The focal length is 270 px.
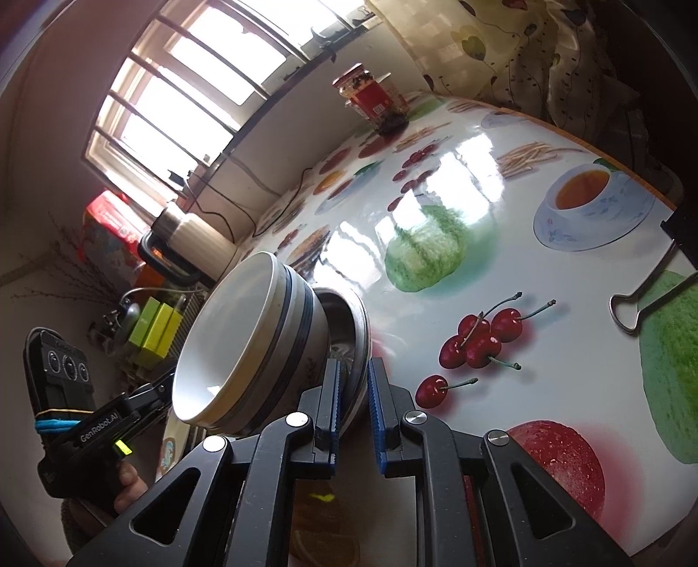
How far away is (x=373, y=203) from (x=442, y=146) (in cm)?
10.7

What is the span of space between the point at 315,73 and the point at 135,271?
777 mm

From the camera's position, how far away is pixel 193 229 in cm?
54.6

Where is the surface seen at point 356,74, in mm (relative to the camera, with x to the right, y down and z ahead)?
(13, -352, 317)

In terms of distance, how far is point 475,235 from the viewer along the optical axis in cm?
16.3

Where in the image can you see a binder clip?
(641, 301)

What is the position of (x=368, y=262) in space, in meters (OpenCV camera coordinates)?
(0.018, -0.029, 0.232)

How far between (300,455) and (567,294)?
0.134 metres

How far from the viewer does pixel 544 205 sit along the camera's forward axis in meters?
0.131

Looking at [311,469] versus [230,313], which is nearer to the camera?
[311,469]

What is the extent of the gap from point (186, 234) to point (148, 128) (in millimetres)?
434

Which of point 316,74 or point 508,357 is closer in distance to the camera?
point 508,357

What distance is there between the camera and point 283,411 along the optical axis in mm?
110

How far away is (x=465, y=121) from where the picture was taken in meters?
0.250

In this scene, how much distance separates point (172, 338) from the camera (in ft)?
2.060

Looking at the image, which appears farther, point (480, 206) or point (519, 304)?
point (480, 206)

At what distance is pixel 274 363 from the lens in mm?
104

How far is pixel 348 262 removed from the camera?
0.835 feet

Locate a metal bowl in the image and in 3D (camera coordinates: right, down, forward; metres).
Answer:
(354,323), at (0.003, 0.015, 0.148)
